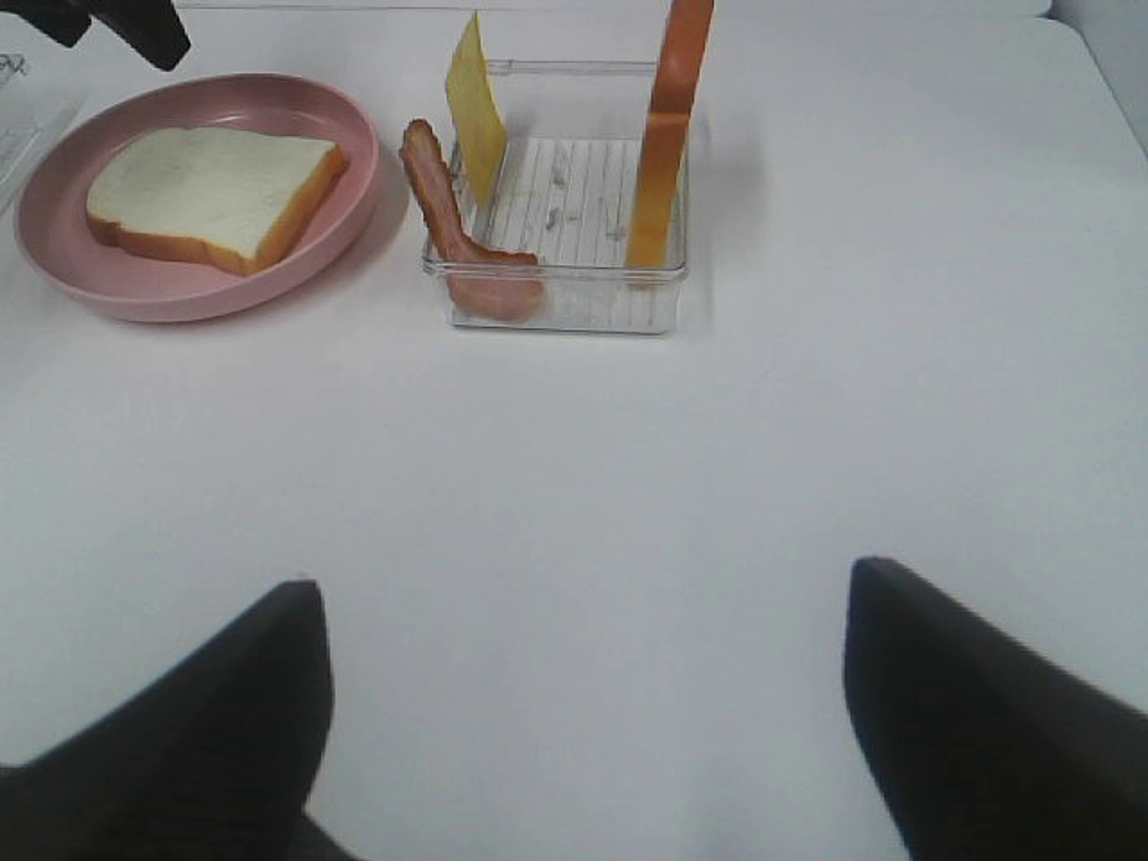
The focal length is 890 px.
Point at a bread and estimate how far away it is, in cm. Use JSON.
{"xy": [225, 198], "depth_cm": 51.3}
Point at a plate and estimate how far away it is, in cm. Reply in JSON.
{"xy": [113, 282], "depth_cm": 50.1}
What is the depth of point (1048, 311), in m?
0.475
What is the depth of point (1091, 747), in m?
0.074
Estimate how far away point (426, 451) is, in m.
0.429
